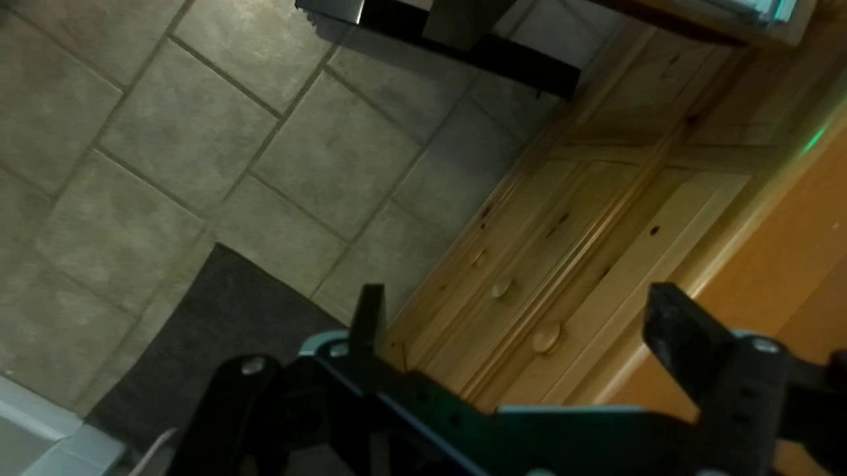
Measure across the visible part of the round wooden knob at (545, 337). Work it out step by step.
True size ≈ 4.1 cm
Edge pixels: (538, 353), (552, 323)
Size in pixels = √((552 − 538)² + (353 − 323)²) = 33 px
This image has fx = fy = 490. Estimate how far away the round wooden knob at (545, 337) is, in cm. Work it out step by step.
Depth = focal length × true size ÷ size in pixels = 490 × 4.1 ÷ 33 = 60.9 cm
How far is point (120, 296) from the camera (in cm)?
117.8
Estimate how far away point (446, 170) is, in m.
1.198
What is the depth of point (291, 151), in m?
1.158
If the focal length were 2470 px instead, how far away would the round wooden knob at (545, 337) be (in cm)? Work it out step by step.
Depth = focal length × true size ÷ size in pixels = 2470 × 4.1 ÷ 33 = 306.9 cm
